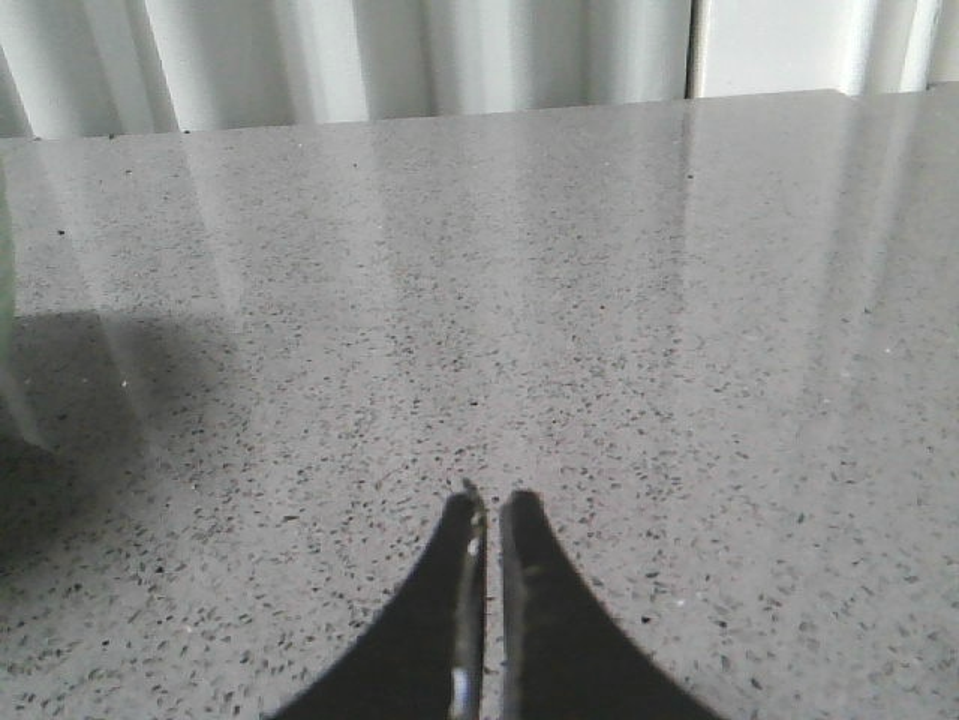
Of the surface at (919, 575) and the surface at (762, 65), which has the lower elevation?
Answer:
the surface at (919, 575)
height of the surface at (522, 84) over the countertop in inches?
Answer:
0.8 inches
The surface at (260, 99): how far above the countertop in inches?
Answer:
0.7 inches
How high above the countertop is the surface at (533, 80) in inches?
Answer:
0.9 inches
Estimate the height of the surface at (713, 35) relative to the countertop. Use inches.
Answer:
1.9 inches
